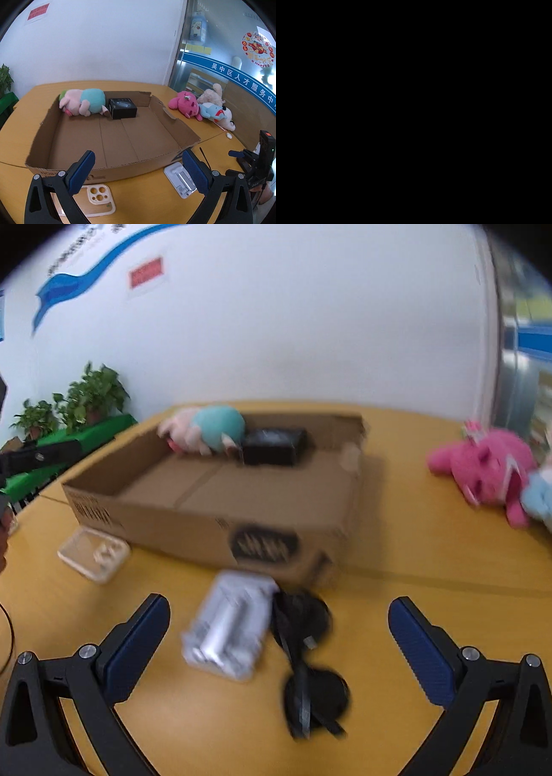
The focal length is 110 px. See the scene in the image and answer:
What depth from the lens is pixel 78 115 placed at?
0.373 m

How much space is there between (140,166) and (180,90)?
1066 millimetres

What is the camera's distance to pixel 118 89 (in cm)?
70.9

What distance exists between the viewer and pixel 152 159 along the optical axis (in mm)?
194

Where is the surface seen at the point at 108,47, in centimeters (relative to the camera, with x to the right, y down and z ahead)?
(-24.4, -58.2, 69.1)

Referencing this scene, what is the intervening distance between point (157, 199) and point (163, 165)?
91 mm

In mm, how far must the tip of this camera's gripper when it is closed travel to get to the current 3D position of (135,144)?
197

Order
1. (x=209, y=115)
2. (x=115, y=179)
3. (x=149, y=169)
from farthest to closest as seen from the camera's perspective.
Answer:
(x=209, y=115)
(x=149, y=169)
(x=115, y=179)

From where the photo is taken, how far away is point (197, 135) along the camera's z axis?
0.966 feet

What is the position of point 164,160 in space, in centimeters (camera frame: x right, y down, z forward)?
(5.9, 9.3, 22.4)

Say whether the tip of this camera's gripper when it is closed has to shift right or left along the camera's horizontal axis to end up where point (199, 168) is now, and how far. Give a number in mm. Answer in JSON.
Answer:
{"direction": "right", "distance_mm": 49}

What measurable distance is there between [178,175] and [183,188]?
3.9cm

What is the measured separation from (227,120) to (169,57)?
2.728 feet

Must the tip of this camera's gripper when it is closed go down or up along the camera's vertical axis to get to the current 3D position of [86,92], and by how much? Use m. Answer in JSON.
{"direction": "up", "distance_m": 0.127}

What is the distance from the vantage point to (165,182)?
233mm

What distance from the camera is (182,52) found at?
0.912m

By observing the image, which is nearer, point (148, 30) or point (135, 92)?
point (135, 92)

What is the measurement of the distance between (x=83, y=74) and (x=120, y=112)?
625 mm

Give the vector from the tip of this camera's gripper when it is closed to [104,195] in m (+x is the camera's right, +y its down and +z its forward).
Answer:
(-0.071, 0.126, 0.040)

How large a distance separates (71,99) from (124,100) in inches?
9.00

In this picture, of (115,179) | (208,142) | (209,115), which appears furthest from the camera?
(209,115)

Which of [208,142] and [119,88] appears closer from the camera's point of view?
[208,142]

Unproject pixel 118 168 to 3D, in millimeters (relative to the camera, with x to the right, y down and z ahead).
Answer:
(-34, 88, 169)

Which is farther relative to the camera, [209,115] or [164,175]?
[209,115]

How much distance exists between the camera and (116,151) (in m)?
0.286

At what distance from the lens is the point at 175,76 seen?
1.069 m

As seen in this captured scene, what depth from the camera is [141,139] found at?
0.346m
